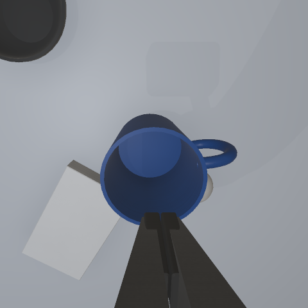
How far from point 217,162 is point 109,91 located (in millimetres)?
141

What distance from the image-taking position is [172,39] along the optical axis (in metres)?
0.227

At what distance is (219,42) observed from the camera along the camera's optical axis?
23.0cm

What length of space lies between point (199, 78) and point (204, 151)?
8.3 centimetres

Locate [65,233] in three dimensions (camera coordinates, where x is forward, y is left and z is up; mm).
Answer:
(257, 109, -98)

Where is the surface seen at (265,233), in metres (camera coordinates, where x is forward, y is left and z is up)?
(0.297, -0.147, -0.105)

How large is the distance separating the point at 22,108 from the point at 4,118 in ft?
0.085

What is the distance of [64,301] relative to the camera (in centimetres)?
31.7

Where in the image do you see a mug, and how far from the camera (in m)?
(158, 169), 0.261 m

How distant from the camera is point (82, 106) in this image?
0.240 metres

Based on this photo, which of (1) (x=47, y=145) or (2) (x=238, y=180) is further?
(2) (x=238, y=180)

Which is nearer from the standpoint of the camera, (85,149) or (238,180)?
(85,149)

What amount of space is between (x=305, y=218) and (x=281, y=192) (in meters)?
0.052

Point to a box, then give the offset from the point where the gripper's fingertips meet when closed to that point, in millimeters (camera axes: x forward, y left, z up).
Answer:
[72,222], offset (150, 101, -49)

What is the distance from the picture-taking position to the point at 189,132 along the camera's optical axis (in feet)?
0.836

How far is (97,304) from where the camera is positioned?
12.62 inches

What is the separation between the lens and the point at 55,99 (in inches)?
9.31

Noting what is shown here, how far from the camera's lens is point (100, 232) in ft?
0.849

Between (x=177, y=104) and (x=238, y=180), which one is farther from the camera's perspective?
(x=238, y=180)

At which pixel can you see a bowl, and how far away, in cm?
(15,26), 21.1 cm
